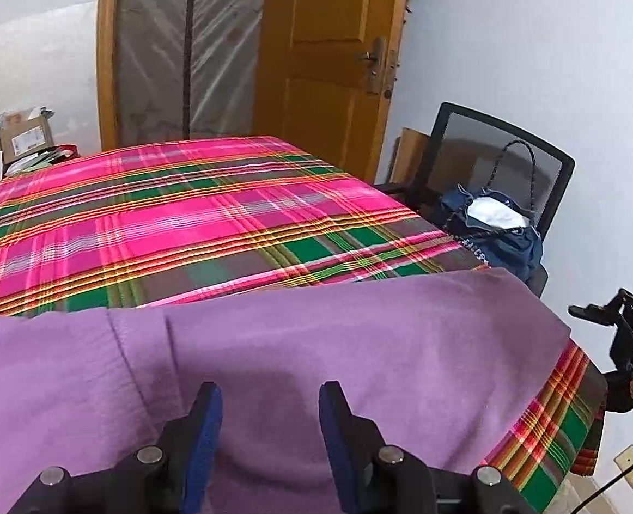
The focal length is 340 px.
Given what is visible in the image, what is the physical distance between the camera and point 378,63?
85.0 cm

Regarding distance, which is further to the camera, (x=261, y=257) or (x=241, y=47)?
(x=241, y=47)

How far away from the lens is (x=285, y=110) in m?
1.43

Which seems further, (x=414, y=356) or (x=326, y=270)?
(x=326, y=270)

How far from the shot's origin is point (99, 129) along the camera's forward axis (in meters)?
1.09

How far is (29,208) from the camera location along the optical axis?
323mm

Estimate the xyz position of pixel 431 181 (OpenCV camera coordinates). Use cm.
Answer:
(34.5, -23.1, 94.3)

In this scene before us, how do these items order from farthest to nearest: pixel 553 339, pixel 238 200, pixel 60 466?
pixel 238 200
pixel 553 339
pixel 60 466

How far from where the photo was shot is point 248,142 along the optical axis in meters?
0.65

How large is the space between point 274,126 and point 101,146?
2.676 ft

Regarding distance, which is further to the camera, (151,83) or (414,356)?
(151,83)

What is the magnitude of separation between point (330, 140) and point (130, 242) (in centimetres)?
99.3

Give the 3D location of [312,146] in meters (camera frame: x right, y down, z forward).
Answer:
(-0.005, -0.439, 1.278)

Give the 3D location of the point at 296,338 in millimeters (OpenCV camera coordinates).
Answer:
(-12, 50, 199)

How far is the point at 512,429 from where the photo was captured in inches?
6.90

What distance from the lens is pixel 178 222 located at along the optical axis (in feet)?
1.06

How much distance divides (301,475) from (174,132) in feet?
5.83

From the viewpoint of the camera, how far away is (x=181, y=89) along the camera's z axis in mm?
1455

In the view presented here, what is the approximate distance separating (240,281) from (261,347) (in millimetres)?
83

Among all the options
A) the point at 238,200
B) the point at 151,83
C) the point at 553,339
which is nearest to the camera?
the point at 553,339

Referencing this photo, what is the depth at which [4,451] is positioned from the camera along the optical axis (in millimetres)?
81

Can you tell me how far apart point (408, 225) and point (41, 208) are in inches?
18.86

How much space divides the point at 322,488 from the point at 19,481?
143 millimetres
